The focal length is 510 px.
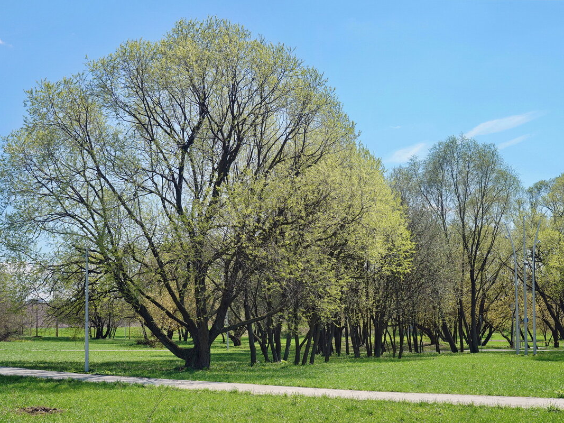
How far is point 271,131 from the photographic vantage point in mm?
24510

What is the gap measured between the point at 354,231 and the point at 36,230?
13.8 m

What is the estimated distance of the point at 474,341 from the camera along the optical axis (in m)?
41.4

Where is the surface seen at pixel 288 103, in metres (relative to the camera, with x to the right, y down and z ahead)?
(0.29, -4.96, 23.21)

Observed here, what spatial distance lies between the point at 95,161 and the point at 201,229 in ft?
19.7

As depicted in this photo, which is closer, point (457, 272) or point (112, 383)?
point (112, 383)

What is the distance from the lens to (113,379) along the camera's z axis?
56.8 ft

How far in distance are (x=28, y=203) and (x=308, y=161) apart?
40.5 feet

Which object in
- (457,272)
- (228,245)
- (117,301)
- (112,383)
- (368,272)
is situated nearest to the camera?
(112,383)

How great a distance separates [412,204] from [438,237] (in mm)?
4811

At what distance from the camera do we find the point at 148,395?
526 inches

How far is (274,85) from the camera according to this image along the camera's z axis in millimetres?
22263

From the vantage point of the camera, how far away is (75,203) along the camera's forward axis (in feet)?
69.8

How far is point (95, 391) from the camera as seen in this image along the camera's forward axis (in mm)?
14135

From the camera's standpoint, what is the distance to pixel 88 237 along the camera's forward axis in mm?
20522

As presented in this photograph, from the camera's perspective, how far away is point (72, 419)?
10.4 metres

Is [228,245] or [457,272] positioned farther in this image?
[457,272]

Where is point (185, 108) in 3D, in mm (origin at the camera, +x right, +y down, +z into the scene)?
(-4362, -4636, 22732)

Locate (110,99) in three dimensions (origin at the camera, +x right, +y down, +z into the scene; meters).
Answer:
(-7.66, -5.02, 22.48)

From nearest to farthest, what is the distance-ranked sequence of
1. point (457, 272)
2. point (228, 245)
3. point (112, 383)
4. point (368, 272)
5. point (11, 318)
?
point (112, 383)
point (228, 245)
point (368, 272)
point (457, 272)
point (11, 318)

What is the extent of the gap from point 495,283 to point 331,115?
30.5 metres

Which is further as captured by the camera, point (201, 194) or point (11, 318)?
point (11, 318)

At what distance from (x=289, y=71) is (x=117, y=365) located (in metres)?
15.9
